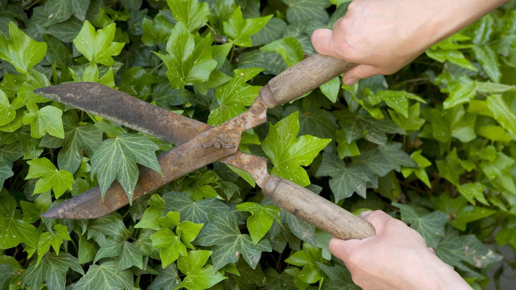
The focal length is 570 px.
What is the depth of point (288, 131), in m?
0.793
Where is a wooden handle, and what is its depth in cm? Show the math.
Location: (316, 209)
Opposite edges: (266, 184), (369, 236)
Span in the image = sqrt((369 - 266)^2 + (236 - 184)^2) = 115 px
Physical span: about 14.0 cm
Distance = focal length * physical span / span in the image = 570 * 14.0 / 115 = 69.4 cm
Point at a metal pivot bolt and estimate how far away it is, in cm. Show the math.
Location: (218, 144)
Opposite edges: (200, 145), (234, 145)
Span in the image = 234 - 200 = 34 px
Physical span: about 4.2 cm
Distance = focal length * physical span / span in the image = 570 * 4.2 / 34 = 70.4 cm
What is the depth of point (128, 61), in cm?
90.9
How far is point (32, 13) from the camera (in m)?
0.877
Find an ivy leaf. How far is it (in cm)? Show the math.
Location: (230, 241)
Opposite edges: (203, 227), (259, 258)
Span in the image = sqrt((259 - 203)^2 + (258 - 227)^2) = 64 px
Physical span: about 8.3 cm
Distance = focal length * physical span / span in the image = 570 * 8.3 / 64 = 73.9 cm
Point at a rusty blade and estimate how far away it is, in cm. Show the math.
Location: (176, 167)
Opposite edges: (44, 217), (265, 119)
Span in the image = sqrt((265 - 44)^2 + (217 - 119)^2) = 242 px
Physical span: about 30.2 cm
Distance = focal length * physical span / span in the image = 570 * 30.2 / 242 = 71.1 cm
